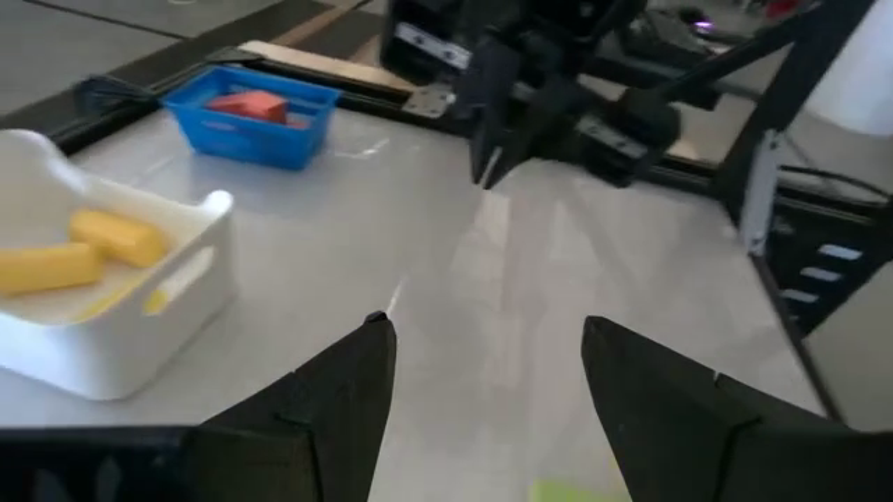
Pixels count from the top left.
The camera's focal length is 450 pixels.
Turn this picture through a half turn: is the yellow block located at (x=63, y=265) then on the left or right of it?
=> right
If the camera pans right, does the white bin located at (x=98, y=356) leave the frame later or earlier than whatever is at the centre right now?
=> earlier
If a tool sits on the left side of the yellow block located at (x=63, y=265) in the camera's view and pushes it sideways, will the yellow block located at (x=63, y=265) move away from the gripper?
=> no
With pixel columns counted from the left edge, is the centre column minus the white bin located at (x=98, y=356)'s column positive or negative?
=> positive
